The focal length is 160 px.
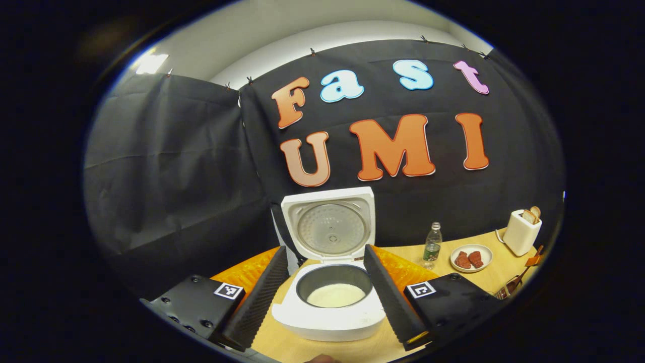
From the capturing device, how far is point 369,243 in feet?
1.357

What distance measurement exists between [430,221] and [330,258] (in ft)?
1.709

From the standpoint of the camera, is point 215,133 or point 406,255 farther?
point 215,133

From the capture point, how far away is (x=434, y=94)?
488 mm

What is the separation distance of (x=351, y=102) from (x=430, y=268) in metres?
0.881

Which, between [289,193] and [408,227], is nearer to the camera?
[408,227]

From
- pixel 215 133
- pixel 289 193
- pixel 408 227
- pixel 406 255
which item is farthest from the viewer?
pixel 289 193

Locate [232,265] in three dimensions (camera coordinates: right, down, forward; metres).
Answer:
(-0.495, 0.513, 0.668)

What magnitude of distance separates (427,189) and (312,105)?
756mm

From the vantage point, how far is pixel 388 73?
1.822 ft

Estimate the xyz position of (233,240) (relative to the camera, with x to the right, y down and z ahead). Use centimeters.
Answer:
(-49.2, 35.5, 73.4)

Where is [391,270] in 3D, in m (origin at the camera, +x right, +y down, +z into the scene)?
(0.049, 0.072, 0.093)

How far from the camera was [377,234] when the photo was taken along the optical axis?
75.9 centimetres

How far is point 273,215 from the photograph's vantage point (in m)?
1.123

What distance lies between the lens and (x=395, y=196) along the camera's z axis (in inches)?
27.10

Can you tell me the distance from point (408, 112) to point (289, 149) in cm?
68.6

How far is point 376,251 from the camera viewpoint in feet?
0.413

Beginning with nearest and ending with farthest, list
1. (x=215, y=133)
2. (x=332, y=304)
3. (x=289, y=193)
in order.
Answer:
(x=332, y=304) → (x=215, y=133) → (x=289, y=193)

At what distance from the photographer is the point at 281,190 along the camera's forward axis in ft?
3.524

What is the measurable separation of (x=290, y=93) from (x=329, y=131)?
1.408 feet

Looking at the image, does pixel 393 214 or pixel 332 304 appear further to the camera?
pixel 393 214

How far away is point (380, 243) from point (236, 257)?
0.795 metres

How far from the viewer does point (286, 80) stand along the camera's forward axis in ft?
2.783
